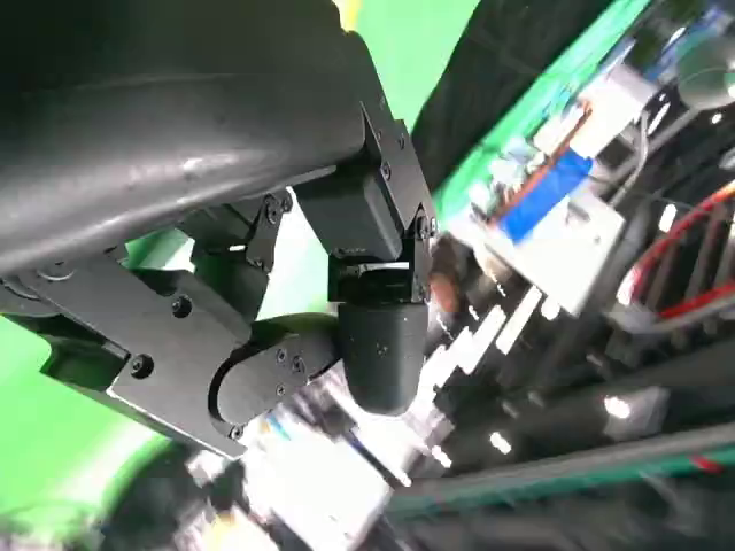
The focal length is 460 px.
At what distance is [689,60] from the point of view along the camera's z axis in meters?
1.276

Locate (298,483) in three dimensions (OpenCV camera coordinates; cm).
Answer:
(-52.2, 143.4, 311.2)

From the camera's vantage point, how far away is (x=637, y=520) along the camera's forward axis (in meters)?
2.934

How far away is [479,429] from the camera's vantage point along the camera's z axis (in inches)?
192.57

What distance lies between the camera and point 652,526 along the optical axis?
111.62 inches

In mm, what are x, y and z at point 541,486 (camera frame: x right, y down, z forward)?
(1403, 1756, 3756)

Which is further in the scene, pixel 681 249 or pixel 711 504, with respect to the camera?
pixel 681 249

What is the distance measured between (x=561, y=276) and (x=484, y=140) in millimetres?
717

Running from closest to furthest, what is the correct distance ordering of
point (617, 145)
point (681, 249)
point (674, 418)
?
1. point (674, 418)
2. point (681, 249)
3. point (617, 145)

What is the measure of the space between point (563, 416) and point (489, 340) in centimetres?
110.1

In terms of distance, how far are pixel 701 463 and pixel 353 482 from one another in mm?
2230

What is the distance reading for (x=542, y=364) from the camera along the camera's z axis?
498.2 cm

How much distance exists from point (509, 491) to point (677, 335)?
195.8 centimetres

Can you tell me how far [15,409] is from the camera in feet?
0.944

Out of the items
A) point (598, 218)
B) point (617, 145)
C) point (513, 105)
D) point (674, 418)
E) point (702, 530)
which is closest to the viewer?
point (513, 105)

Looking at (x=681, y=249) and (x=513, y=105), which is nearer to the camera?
(x=513, y=105)

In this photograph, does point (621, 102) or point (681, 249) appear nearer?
point (621, 102)

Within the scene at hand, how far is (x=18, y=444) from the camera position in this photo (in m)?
0.323

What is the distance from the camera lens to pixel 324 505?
122.05 inches

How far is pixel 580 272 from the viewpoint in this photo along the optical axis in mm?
1480

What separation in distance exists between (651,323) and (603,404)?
807 millimetres

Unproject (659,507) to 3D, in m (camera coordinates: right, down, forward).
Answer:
(1.837, 1.490, 2.871)

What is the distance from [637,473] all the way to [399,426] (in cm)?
167.7
